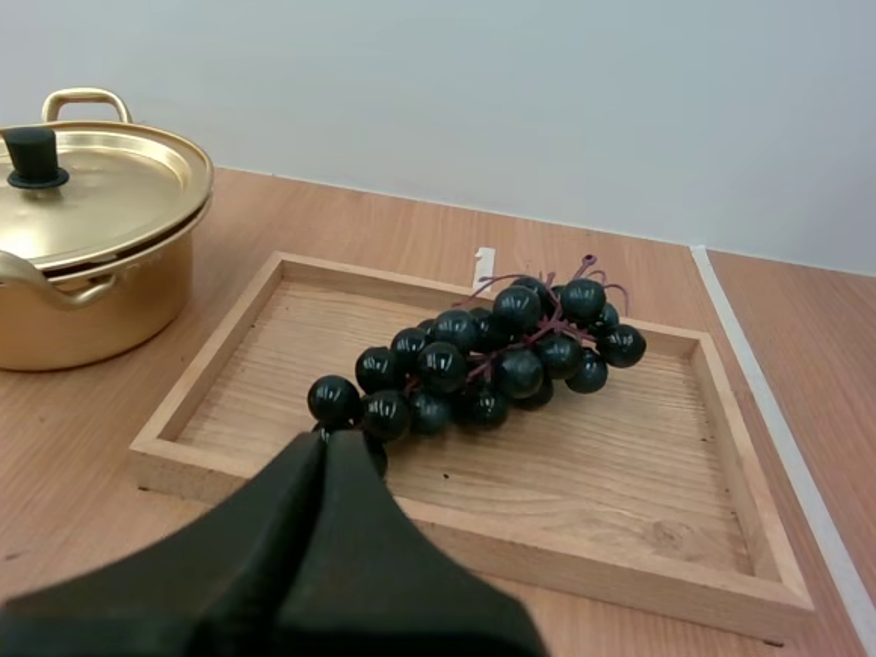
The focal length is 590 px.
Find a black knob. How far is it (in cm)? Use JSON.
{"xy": [32, 147], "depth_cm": 28.1}
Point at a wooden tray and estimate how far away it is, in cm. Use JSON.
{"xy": [623, 494], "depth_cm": 25.5}
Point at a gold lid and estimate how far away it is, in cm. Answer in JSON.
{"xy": [139, 180], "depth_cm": 31.4}
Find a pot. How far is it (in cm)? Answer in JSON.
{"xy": [52, 227], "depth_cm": 26.9}
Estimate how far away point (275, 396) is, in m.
0.284
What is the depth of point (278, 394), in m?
0.286
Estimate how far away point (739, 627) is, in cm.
21.6
